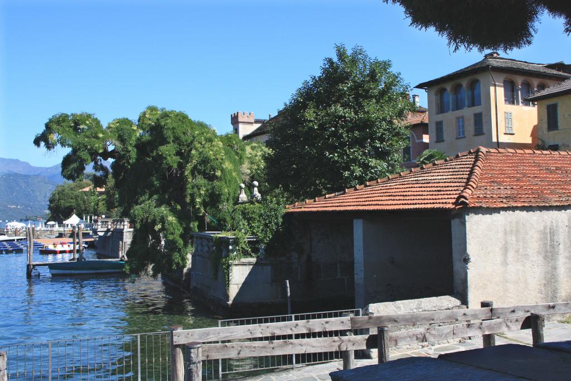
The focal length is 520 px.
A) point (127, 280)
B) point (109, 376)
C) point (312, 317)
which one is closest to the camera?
point (109, 376)

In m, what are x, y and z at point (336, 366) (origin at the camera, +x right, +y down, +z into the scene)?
(0.93, 3.19, 9.47)

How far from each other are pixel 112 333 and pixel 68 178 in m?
12.4

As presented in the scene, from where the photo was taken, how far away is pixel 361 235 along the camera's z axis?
15031 mm

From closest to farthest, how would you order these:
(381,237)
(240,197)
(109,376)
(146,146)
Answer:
(109,376)
(381,237)
(240,197)
(146,146)

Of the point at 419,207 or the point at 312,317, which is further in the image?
the point at 312,317

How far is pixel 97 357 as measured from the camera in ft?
55.7

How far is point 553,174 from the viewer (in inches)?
614

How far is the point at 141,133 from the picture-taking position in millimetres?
29875

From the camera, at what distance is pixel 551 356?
405 centimetres

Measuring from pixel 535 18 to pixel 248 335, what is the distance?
7002 millimetres

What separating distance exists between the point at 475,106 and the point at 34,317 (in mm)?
31439

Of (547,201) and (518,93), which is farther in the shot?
(518,93)

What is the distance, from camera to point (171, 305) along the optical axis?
80.5 feet

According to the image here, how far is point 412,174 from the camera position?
17359 mm

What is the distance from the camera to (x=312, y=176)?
22500 mm

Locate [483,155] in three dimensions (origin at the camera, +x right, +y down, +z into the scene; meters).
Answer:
(6.14, -1.09, 16.17)

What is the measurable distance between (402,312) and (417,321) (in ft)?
7.59

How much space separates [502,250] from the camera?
12570 millimetres

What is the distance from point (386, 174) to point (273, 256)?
617 centimetres

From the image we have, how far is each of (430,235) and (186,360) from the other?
37.2ft

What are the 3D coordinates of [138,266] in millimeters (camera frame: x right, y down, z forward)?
(-7334, 3785, 26000)

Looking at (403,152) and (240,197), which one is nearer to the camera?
(240,197)
